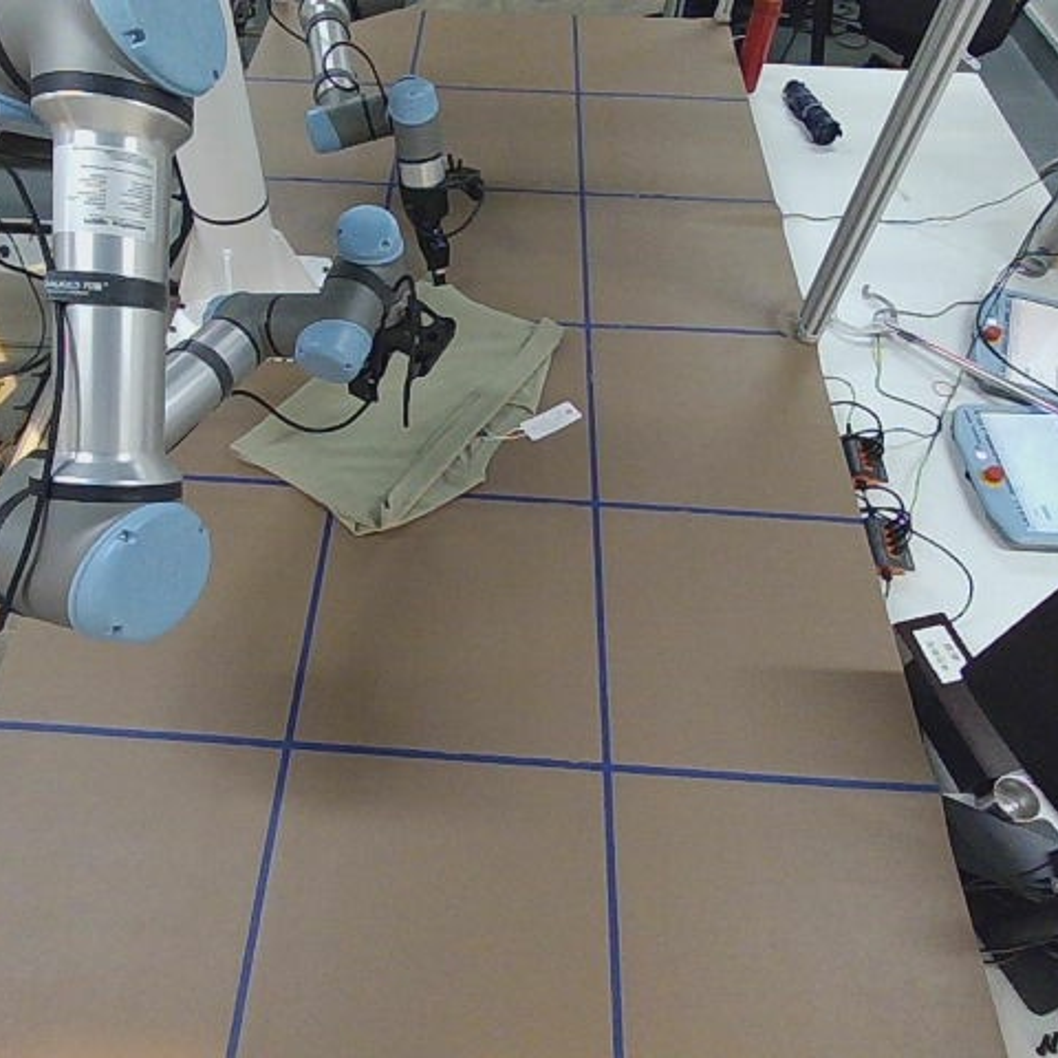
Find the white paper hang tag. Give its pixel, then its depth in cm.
(552, 419), 133.0 cm
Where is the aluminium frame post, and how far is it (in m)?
(953, 34), 1.012 m
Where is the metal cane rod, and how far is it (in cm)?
(999, 375), 148.2 cm
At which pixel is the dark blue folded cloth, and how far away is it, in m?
(803, 104), 2.026 m
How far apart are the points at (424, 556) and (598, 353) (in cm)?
51.4
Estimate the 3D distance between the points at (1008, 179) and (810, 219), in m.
0.523
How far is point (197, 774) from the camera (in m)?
0.999
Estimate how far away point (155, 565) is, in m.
0.634
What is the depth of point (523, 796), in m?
0.983
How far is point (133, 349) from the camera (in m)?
0.624
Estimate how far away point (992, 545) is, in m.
1.311
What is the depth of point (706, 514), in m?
1.225
